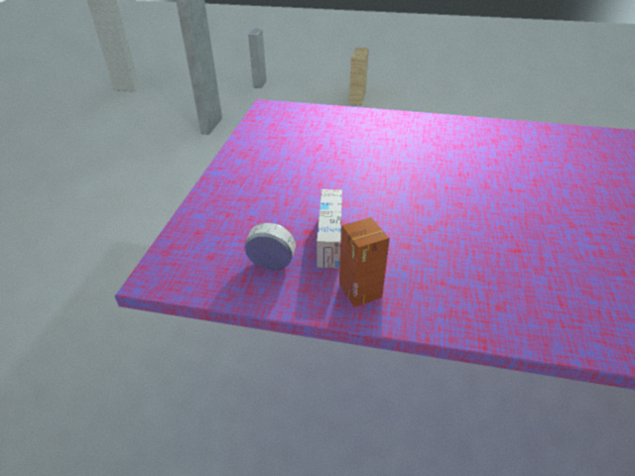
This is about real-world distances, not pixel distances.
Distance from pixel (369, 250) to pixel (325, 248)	12.7 cm
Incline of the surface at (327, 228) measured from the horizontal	0°
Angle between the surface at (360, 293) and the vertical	0°
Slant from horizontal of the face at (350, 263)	90°
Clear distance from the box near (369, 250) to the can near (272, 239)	8.5 cm
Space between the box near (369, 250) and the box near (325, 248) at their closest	3.5 cm
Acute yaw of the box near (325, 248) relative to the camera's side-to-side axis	87°
